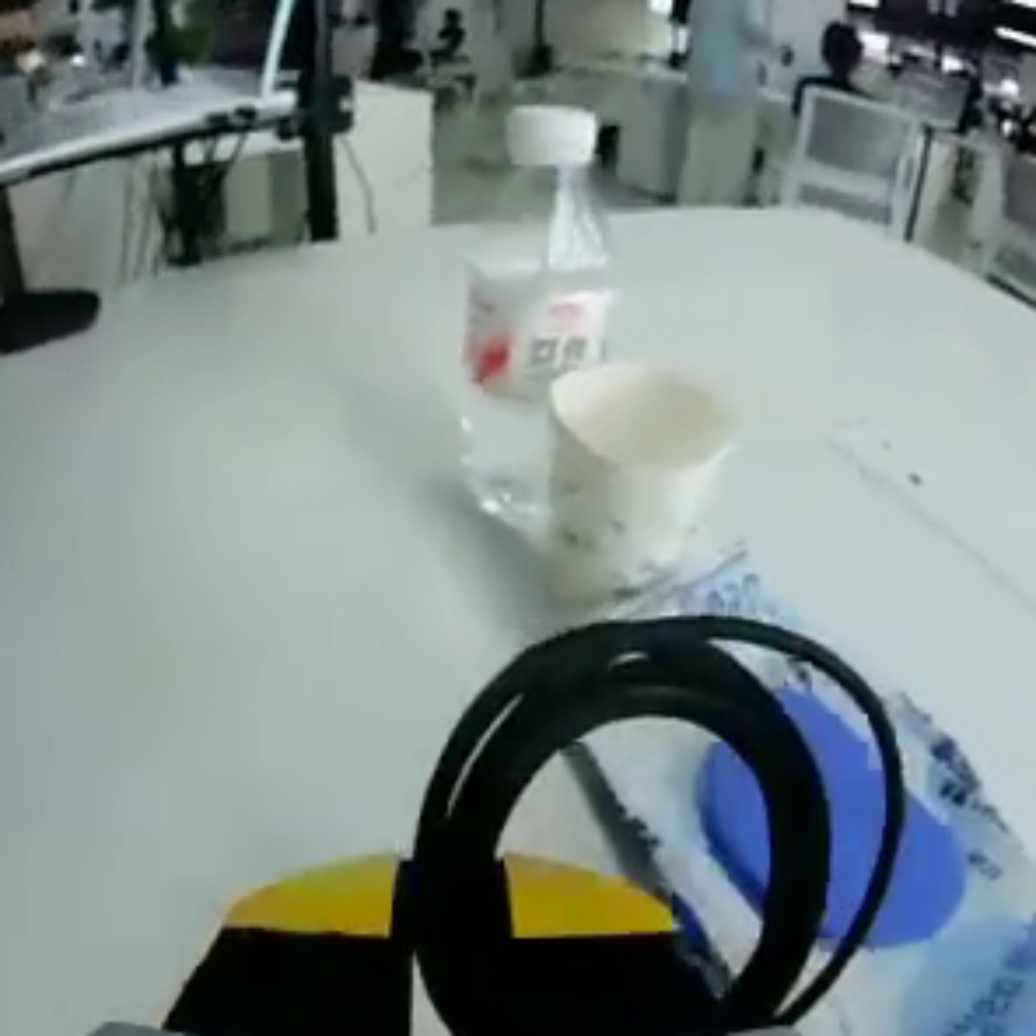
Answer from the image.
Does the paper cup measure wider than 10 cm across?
No.

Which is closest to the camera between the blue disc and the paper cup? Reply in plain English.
Out of the blue disc and the paper cup, closest to the camera is the blue disc.

